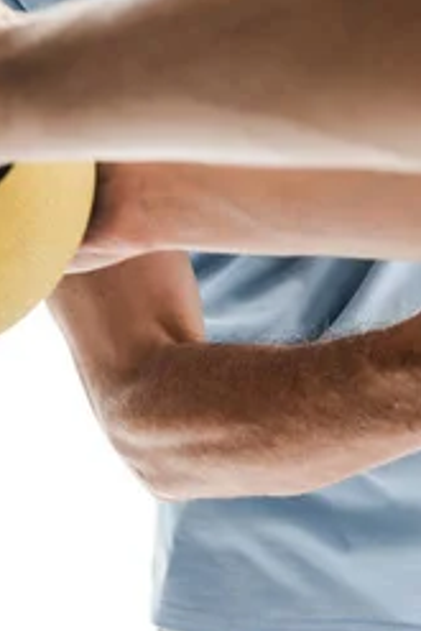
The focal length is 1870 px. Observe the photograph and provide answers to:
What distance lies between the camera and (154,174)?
126cm

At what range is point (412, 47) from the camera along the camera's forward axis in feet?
2.48

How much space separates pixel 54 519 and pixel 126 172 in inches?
53.3

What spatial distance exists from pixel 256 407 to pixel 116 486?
0.95 metres

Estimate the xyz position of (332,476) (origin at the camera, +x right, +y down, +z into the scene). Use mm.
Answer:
(102, 134, 1574)

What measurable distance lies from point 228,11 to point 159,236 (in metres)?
0.49

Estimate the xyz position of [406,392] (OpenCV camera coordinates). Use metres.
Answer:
(0.15, 0.06, 1.47)

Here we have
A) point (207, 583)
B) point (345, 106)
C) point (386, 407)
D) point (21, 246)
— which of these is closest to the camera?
point (345, 106)

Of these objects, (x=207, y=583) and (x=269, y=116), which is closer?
(x=269, y=116)

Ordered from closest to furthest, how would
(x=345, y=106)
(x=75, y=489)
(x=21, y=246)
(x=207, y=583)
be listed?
(x=345, y=106) → (x=21, y=246) → (x=207, y=583) → (x=75, y=489)

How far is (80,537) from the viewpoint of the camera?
254 centimetres

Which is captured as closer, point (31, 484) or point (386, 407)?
point (386, 407)

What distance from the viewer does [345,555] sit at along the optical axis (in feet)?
5.56

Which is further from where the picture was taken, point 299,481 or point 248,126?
point 299,481

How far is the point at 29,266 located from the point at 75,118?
29 cm

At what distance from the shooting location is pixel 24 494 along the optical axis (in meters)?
2.56

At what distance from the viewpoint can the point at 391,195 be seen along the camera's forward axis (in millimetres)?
1165

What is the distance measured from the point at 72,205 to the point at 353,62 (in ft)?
1.38

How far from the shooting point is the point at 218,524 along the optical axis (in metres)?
1.75

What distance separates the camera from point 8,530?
2.57 meters

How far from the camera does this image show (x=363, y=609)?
1.70 meters

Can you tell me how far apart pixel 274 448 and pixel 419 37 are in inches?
33.9

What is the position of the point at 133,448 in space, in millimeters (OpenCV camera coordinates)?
(-70, 120, 1699)
